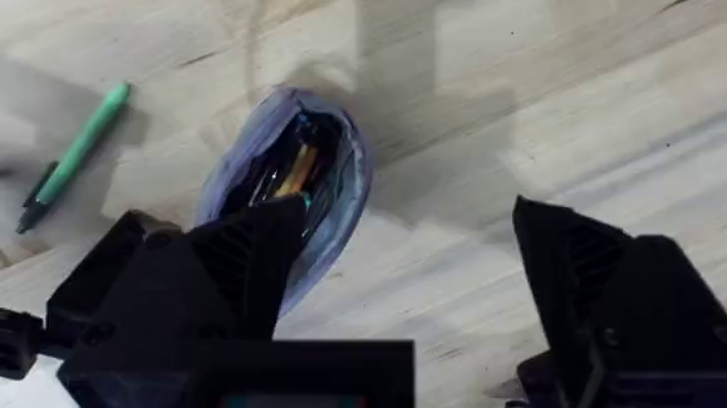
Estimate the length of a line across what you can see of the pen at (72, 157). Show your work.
Real size ≈ 14.6 cm
Edge pixels: (16, 229), (131, 85)
Apparent size = √((131 − 16)² + (229 − 85)²) = 184 px
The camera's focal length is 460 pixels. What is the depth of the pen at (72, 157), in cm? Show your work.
Distance from the camera = focal length × real size / apparent size = 460 × 14.6 / 184 = 36.5 cm
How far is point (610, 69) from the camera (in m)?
0.395
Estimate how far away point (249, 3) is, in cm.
34.4
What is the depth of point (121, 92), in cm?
34.3
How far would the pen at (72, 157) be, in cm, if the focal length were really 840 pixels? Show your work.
Distance from the camera = focal length × real size / apparent size = 840 × 14.6 / 184 = 66.7 cm
